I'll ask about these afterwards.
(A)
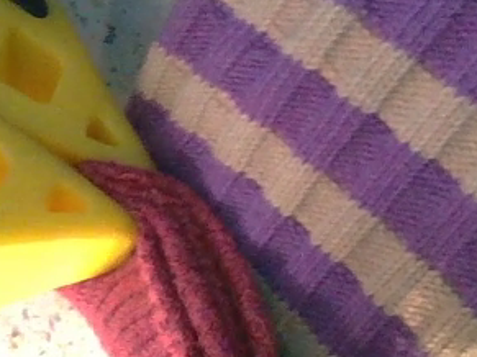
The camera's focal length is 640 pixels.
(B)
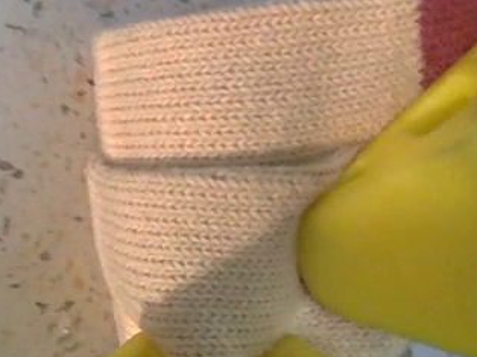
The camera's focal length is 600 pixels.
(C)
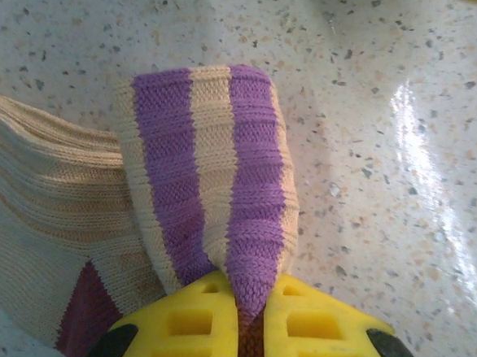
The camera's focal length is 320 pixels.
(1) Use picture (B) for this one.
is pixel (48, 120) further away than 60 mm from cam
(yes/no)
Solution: yes
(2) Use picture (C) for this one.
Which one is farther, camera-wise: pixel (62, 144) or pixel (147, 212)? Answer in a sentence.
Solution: From the camera's viewpoint, the farther of pixel (62, 144) and pixel (147, 212) is pixel (62, 144).
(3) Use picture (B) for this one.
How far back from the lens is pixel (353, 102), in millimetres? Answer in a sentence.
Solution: Relative to the camera, pixel (353, 102) sits at a depth of 74 mm.
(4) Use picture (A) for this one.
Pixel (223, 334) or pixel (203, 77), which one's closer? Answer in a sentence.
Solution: Depth-wise, of pixel (203, 77) and pixel (223, 334), the nearer is pixel (223, 334).
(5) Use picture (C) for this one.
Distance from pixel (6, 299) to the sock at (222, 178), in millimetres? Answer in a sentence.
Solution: The real-world distance between the sock at (222, 178) and pixel (6, 299) is approximately 103 mm.
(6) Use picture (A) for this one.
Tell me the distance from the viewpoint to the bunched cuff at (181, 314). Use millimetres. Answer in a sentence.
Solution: The estimated depth of the bunched cuff at (181, 314) from the camera is 94 mm.
